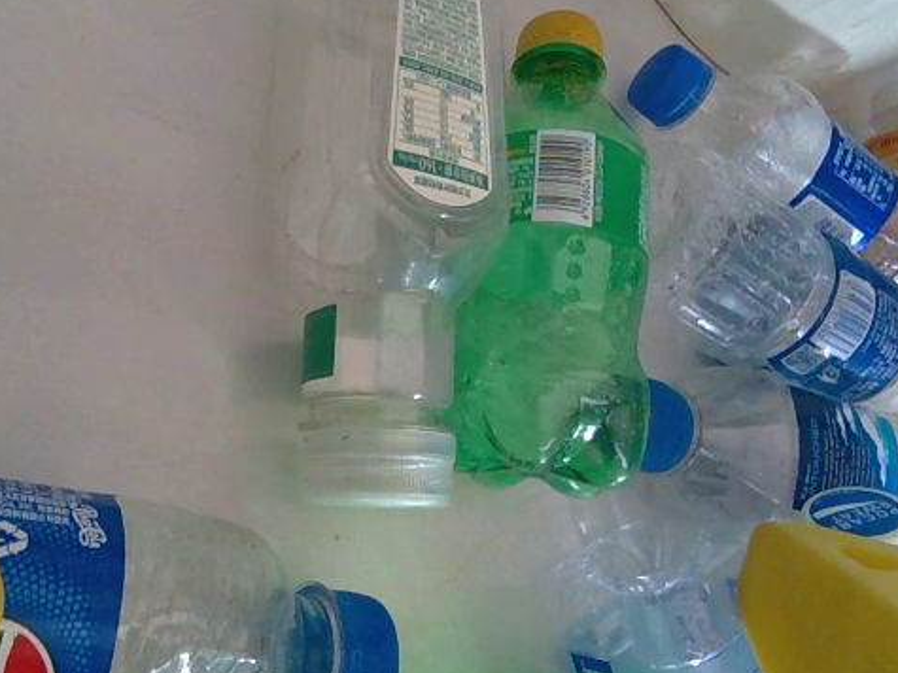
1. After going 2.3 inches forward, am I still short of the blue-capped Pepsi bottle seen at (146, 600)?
no
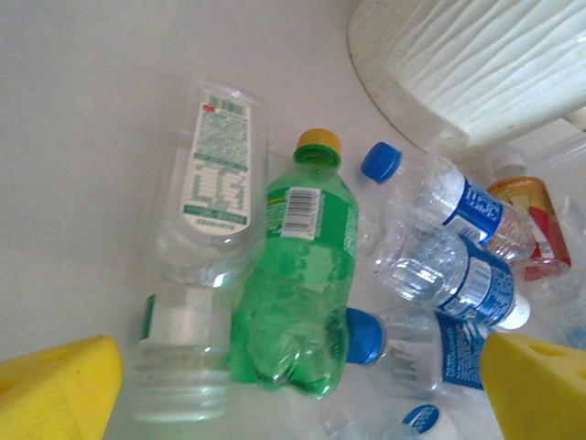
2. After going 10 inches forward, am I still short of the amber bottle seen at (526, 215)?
no
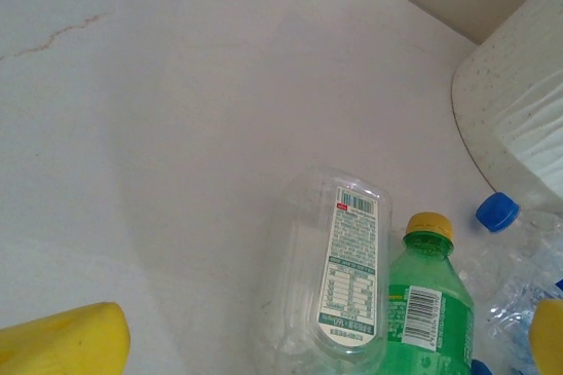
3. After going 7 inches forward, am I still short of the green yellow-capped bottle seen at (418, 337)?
no
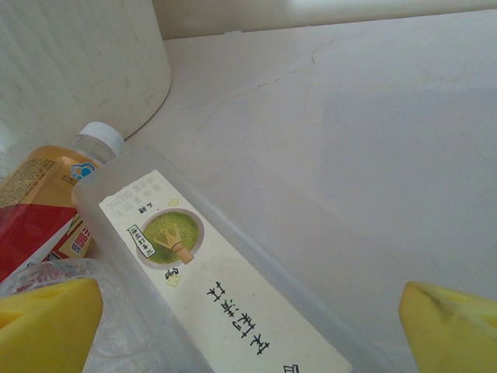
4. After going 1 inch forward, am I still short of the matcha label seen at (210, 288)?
no
